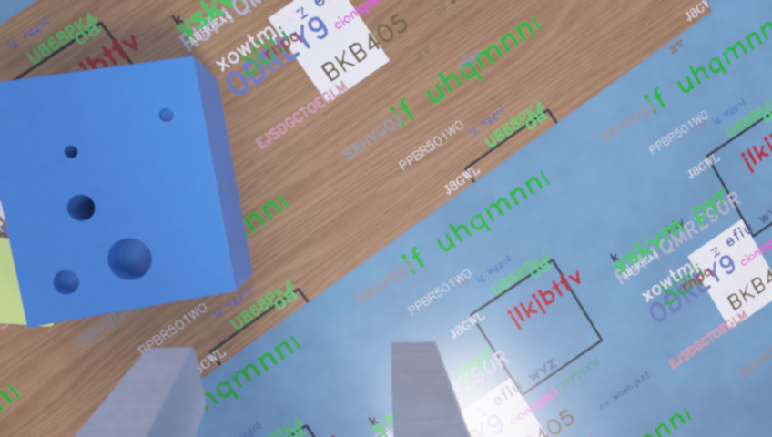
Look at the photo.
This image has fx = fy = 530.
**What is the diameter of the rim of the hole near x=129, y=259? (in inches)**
0.9

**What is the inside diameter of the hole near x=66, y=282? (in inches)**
0.5

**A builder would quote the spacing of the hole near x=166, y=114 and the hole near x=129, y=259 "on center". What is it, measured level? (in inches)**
3.1

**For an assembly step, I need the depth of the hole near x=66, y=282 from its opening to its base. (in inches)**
0.3

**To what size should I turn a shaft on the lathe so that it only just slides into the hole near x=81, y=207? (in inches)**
0.6

